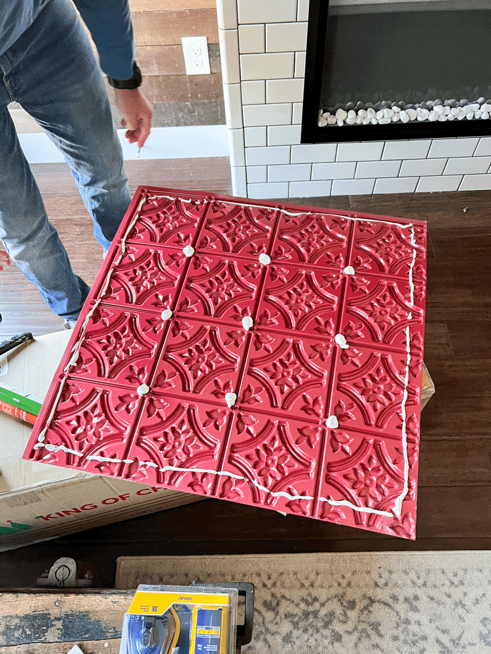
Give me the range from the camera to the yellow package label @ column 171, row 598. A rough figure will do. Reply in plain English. In camera coordinates, the yellow package label @ column 171, row 598 has a depth of 48in.
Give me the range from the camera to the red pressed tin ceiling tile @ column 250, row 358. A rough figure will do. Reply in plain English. In camera coordinates, the red pressed tin ceiling tile @ column 250, row 358 has a depth of 48in.
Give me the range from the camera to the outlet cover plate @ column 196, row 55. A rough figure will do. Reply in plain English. In camera coordinates, the outlet cover plate @ column 196, row 55 has a depth of 75in.
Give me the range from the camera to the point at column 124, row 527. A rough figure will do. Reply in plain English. In camera coordinates, the point at column 124, row 527 has a depth of 62in.
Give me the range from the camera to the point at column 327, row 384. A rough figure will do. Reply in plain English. In camera coordinates, the point at column 327, row 384 has a depth of 47in.
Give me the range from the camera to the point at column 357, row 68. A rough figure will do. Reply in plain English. In camera coordinates, the point at column 357, row 68 has a depth of 67in.
